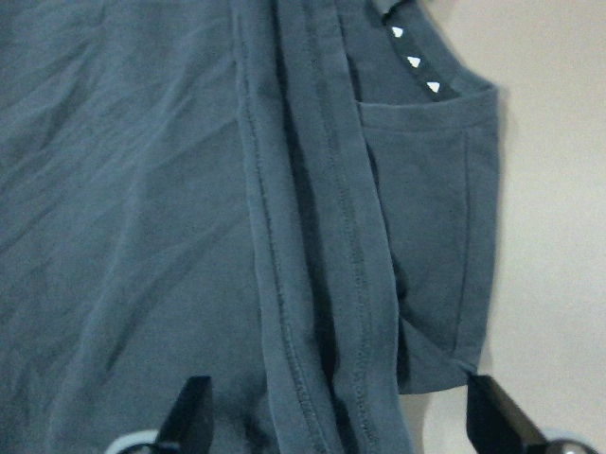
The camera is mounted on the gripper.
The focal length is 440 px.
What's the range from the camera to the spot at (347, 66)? 284 millimetres
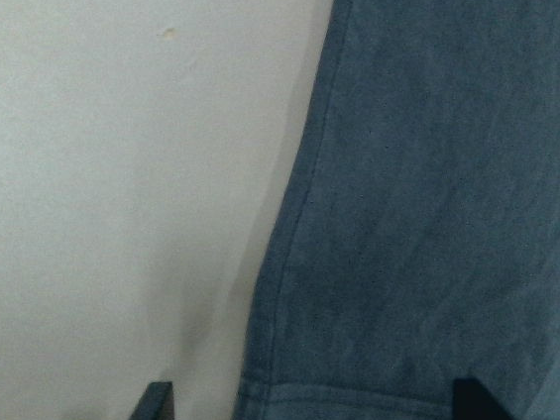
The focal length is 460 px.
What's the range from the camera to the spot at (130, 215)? 163 millimetres
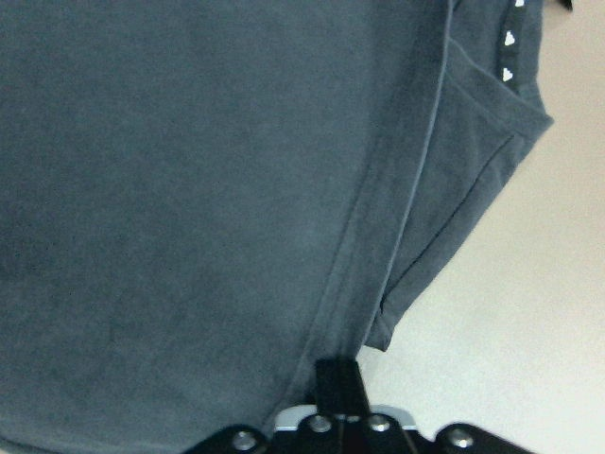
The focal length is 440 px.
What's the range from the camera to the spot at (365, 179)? 206 millimetres
